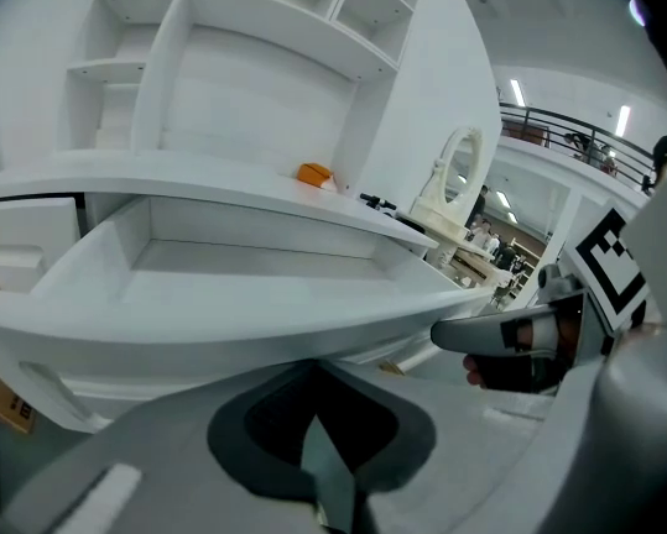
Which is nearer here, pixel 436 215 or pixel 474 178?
pixel 436 215

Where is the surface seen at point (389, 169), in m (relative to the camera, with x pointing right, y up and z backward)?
(0.295, 0.499, -0.896)

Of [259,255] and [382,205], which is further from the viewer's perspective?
[382,205]

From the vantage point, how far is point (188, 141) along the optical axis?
0.45 m

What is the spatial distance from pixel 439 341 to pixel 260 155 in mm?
754

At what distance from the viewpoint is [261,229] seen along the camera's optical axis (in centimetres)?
31.4

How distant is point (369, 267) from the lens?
17.61 inches

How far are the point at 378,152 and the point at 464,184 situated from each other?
3.341 ft

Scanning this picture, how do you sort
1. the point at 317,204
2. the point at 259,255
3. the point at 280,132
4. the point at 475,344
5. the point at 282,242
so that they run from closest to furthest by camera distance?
the point at 475,344 → the point at 317,204 → the point at 259,255 → the point at 282,242 → the point at 280,132

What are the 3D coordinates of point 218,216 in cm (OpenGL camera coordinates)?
(-18.6, 8.3, -26.5)

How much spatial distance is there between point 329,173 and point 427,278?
0.48 metres

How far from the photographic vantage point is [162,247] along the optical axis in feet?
0.70

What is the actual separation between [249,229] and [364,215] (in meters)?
0.20

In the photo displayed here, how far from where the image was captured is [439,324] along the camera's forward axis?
0.16 metres

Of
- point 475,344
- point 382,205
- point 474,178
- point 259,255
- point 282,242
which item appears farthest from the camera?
point 474,178

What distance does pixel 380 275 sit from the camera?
1.406 feet

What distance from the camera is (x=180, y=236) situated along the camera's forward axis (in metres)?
0.24

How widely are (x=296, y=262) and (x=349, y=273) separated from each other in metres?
0.11

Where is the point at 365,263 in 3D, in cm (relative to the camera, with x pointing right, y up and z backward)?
(8.0, 0.8, -46.3)

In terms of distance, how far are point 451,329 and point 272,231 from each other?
0.30 metres

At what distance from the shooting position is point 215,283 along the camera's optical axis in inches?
7.98

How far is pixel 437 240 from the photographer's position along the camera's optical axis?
939 millimetres

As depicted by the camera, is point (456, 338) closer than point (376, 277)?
Yes
